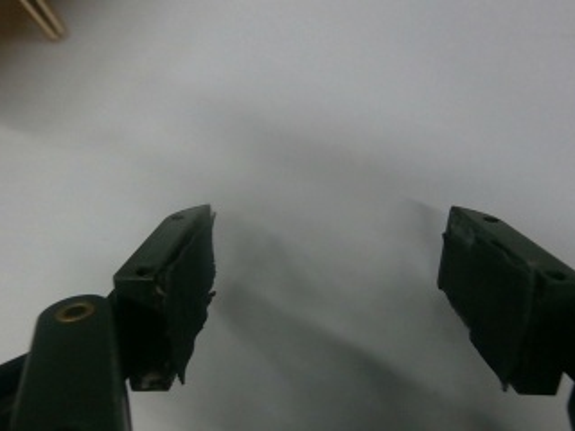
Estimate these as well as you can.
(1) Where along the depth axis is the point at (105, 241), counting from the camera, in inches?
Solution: 5.1
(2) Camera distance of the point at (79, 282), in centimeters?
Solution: 12.2
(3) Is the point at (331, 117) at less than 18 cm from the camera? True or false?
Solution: True.
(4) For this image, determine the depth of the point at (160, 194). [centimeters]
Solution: 13.5
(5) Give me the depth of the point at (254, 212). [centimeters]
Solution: 13.0
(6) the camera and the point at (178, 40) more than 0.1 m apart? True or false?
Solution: True.
